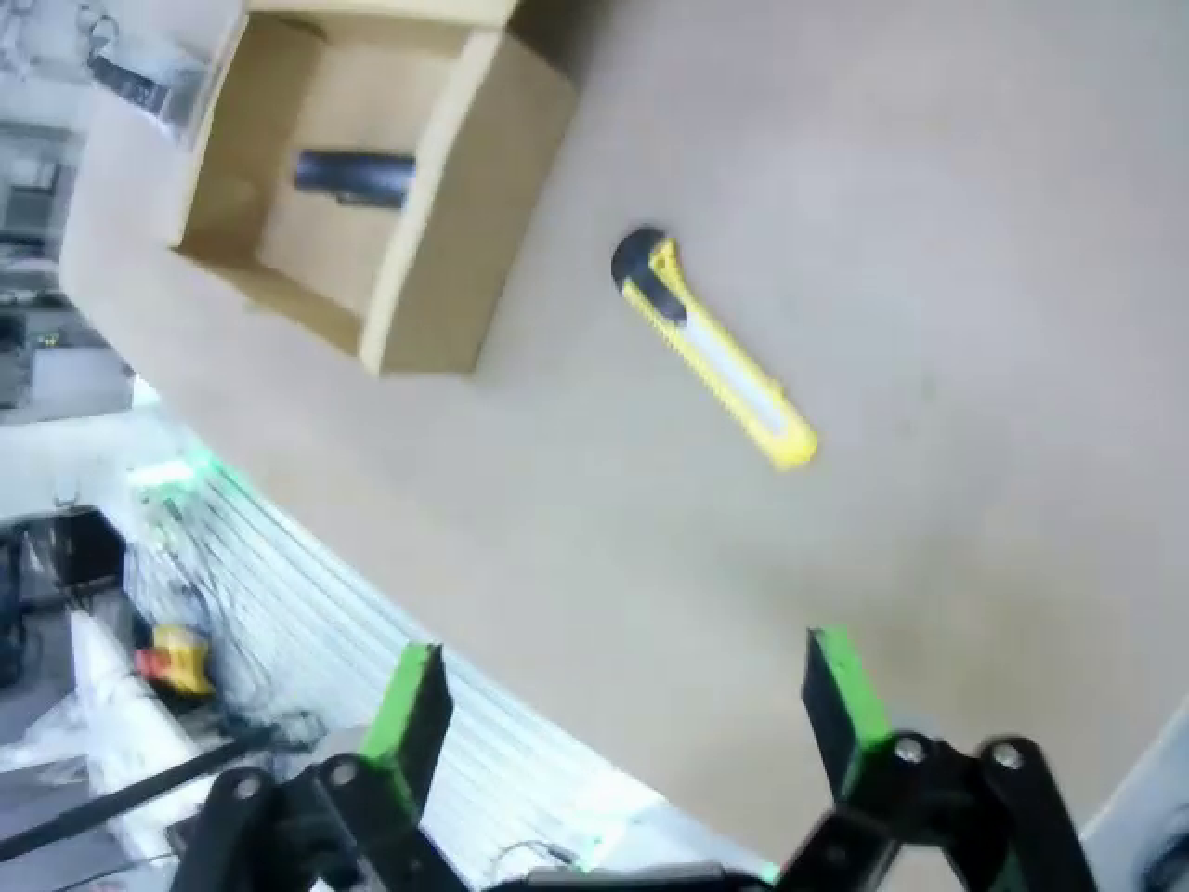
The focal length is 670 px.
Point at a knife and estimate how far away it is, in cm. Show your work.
Position in the image: (716, 355)
Edges: (625, 236), (793, 467)
Size in pixels = sqrt((793 - 625)^2 + (467 - 236)^2) = 286 px
Real size ≈ 14.5 cm
Depth = focal length * real size / size in pixels = 670 * 14.5 / 286 = 34.0 cm
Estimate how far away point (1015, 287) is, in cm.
26.4
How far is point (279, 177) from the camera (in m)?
0.453
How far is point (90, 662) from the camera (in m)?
0.839
